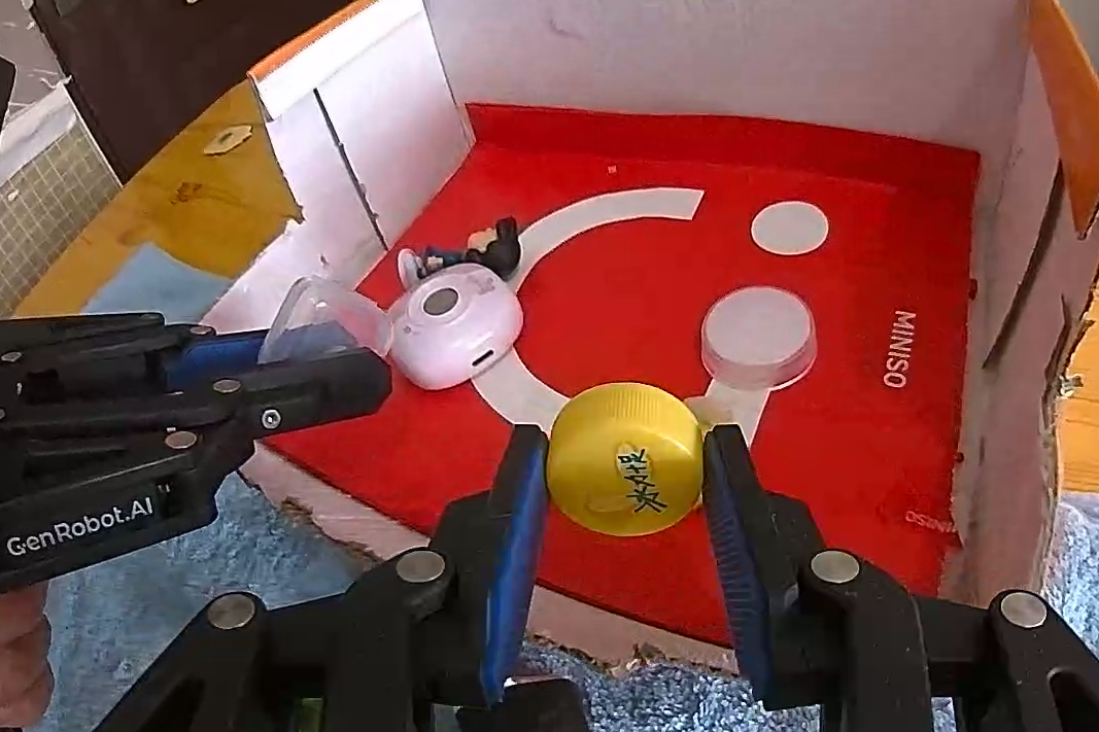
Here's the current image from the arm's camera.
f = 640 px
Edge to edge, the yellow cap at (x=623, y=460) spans 3 centimetres.
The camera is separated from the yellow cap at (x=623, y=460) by 11 centimetres.
